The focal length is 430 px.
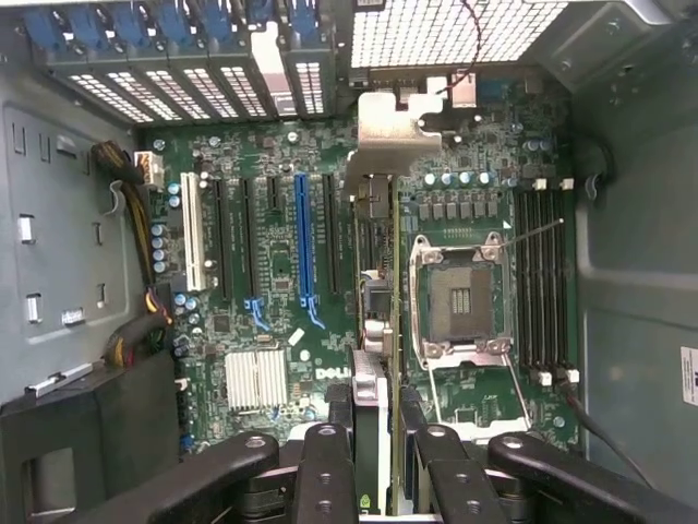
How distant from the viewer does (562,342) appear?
0.328 metres

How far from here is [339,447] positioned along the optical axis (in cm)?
10.0

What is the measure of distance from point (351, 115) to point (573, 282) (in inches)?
8.39

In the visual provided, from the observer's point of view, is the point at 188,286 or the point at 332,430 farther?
the point at 188,286

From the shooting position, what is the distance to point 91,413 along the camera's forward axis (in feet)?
0.690

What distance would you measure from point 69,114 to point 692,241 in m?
0.348

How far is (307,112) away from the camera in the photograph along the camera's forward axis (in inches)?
12.19

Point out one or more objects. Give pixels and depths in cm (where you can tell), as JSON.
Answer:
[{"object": "open CPU socket", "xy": [459, 299], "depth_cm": 32.7}, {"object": "gpu", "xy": [374, 328]}]

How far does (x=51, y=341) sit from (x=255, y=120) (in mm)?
197

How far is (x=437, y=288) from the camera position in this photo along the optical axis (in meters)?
0.326

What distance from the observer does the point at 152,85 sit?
0.244 metres

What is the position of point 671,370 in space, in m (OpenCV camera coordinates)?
(0.184, 0.059, 0.241)

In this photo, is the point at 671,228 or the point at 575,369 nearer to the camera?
the point at 671,228

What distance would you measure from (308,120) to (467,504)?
295 millimetres

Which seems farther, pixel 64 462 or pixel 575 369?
pixel 575 369

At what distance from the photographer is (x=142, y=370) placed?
261 millimetres

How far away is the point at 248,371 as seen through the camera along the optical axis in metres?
0.319

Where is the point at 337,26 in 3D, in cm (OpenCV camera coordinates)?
(-0.6, -12.9, 22.9)
